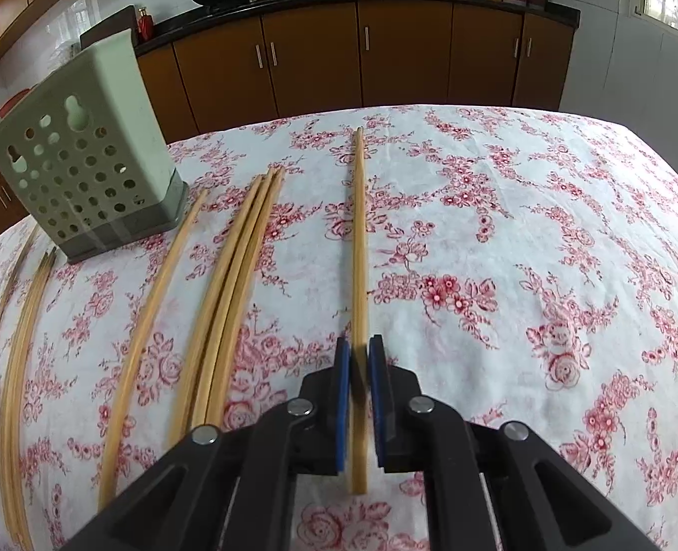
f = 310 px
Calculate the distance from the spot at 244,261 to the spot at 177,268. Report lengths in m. approx 0.050 meters
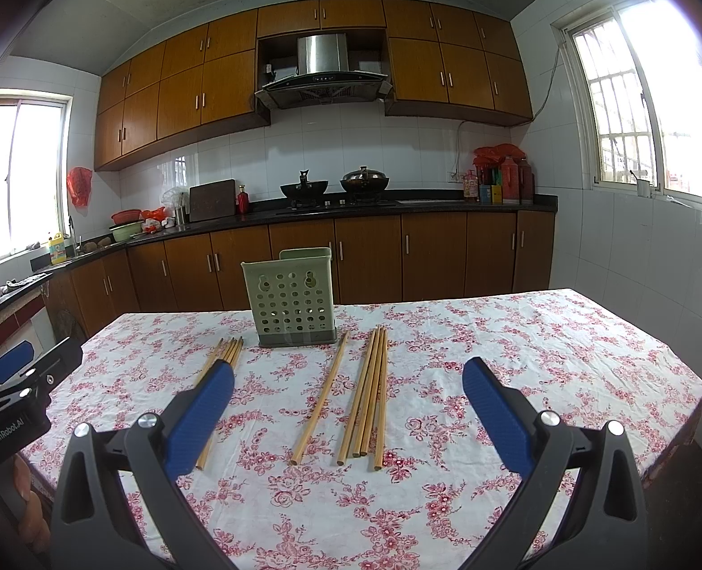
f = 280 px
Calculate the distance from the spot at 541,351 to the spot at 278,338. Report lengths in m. approx 0.417 meters
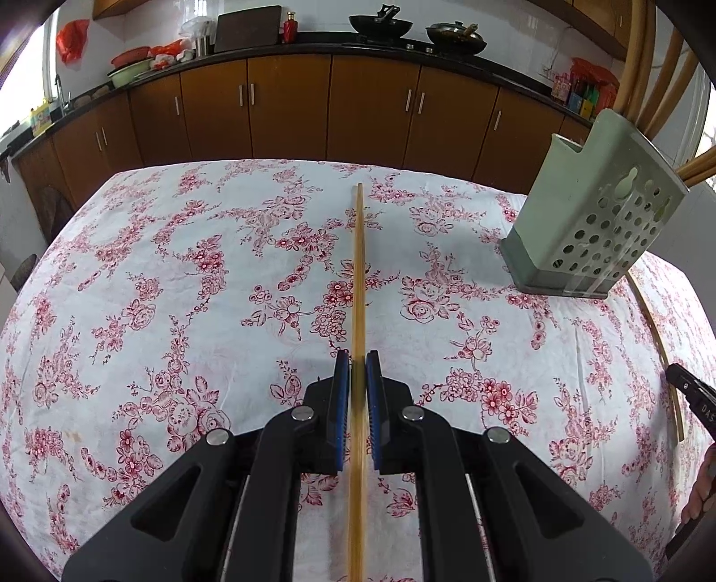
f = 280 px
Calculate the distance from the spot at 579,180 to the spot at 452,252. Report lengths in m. approx 0.106 meters
